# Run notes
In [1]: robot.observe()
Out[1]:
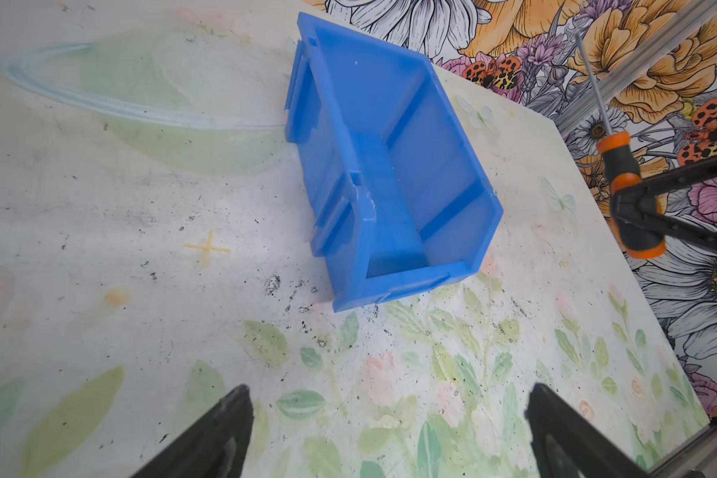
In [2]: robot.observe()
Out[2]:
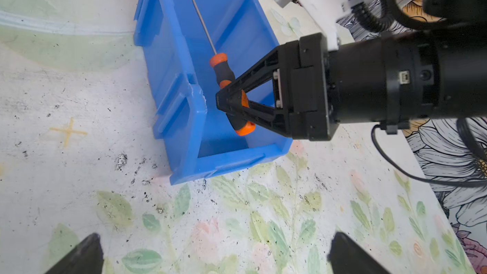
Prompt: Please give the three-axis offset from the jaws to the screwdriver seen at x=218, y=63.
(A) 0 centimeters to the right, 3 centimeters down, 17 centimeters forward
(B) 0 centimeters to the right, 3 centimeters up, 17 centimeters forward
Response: (B) 0 centimeters to the right, 3 centimeters up, 17 centimeters forward

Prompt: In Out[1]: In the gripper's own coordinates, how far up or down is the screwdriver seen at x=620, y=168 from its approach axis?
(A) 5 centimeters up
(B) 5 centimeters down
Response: (A) 5 centimeters up

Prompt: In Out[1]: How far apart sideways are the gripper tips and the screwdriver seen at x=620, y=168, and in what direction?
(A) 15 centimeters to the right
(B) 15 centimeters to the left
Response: (A) 15 centimeters to the right

